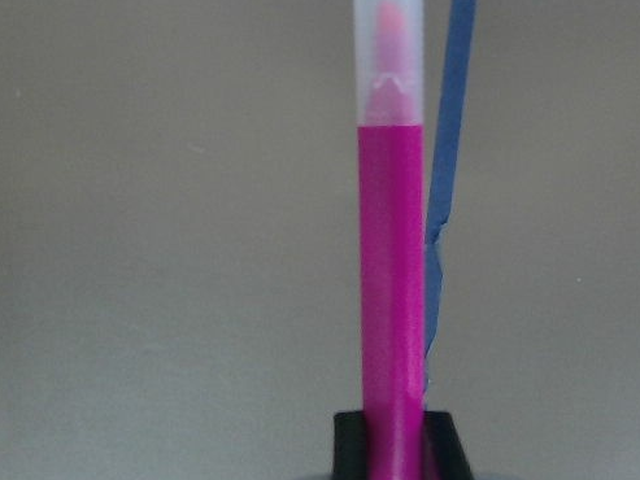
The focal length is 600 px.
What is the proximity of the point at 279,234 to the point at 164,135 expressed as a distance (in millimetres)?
62

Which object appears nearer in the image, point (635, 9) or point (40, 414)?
point (635, 9)

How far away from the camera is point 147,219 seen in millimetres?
254

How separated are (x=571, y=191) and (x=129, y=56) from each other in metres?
0.195

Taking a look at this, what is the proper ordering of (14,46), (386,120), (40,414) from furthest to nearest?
1. (40,414)
2. (14,46)
3. (386,120)

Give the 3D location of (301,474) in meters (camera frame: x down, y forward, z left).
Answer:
(0.110, 0.285, 0.008)

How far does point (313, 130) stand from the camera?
0.251 metres

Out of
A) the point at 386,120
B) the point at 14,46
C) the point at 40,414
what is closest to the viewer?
the point at 386,120

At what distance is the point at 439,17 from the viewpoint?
0.797 ft

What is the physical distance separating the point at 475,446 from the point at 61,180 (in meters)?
0.221

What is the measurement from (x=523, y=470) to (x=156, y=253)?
204 mm

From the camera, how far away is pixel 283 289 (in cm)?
26.5

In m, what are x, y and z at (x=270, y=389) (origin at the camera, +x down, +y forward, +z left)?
(0.068, 0.275, 0.022)

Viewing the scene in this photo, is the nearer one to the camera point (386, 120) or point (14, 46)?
point (386, 120)

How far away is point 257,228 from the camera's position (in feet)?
0.845

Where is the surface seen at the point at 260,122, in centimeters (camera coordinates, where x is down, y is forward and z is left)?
(-4.8, 24.8, 2.4)

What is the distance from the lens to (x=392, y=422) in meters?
0.144

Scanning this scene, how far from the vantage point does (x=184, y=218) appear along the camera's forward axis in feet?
0.836

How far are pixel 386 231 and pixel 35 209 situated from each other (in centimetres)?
17.6

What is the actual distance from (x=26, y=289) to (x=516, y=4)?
23.5 centimetres

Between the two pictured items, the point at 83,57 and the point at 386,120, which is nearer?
the point at 386,120

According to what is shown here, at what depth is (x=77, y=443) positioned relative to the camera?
0.274m

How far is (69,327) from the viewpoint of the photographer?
0.859ft
